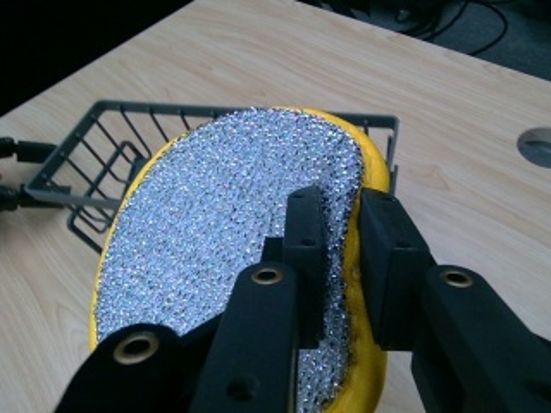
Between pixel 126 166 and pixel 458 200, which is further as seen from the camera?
pixel 126 166

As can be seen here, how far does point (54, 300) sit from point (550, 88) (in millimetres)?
495

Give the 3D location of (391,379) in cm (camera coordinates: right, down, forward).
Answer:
(7.4, 11.1, 23.3)

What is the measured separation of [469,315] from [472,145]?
0.313 m

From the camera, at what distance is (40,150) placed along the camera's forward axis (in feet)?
1.346

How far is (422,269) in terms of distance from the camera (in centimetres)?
7.2

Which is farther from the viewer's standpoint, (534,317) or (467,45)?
(467,45)

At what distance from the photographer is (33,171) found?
1.441 feet

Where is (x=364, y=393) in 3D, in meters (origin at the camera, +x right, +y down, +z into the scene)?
(0.019, 0.040, 0.079)

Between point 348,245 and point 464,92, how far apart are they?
0.345 metres

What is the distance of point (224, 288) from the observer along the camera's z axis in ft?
0.364

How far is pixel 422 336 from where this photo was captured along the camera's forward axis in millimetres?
72

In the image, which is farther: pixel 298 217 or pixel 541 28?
pixel 541 28

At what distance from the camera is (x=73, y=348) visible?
0.300 meters

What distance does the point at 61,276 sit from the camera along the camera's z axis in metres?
0.344

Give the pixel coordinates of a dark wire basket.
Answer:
[107,147]

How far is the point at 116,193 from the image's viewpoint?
38.8 centimetres

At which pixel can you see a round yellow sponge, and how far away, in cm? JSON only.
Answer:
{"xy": [238, 233], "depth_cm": 12.2}
